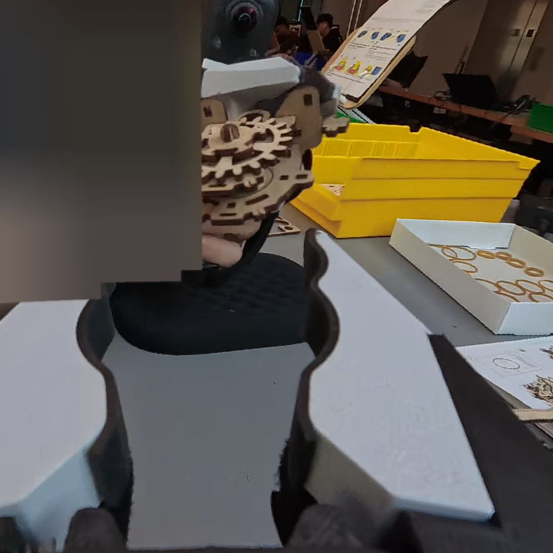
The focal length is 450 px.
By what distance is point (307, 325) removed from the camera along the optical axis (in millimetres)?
111

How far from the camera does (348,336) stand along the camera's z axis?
0.094 m

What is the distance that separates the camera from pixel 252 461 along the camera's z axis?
0.247 m

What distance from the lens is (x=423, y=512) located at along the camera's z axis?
0.065m

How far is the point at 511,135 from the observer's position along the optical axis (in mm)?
2420

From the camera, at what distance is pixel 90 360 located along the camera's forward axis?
0.082 m
